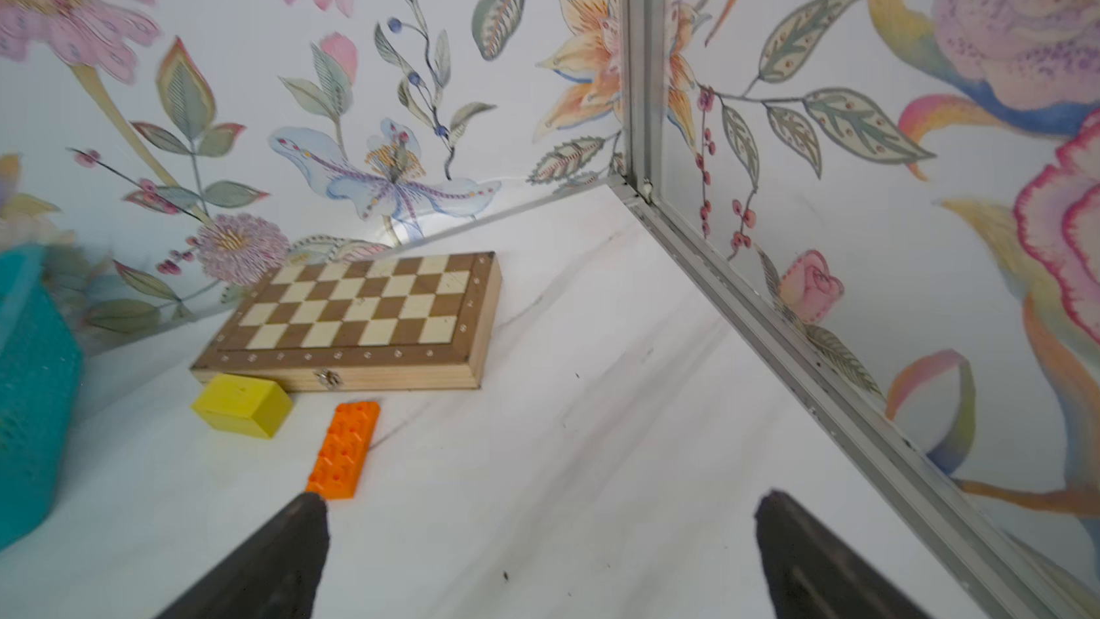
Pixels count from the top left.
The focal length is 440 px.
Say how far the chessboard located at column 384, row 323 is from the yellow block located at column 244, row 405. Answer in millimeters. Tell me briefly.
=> Roughly 111 millimetres.
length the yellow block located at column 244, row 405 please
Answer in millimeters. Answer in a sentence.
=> I make the yellow block located at column 244, row 405 about 66 millimetres.
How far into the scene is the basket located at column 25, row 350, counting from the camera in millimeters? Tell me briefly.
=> Somewhere near 336 millimetres.
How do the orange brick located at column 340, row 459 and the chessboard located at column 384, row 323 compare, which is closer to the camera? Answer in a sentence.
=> The orange brick is the nearer one.
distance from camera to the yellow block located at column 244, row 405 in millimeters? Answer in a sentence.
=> I'd estimate 324 millimetres.
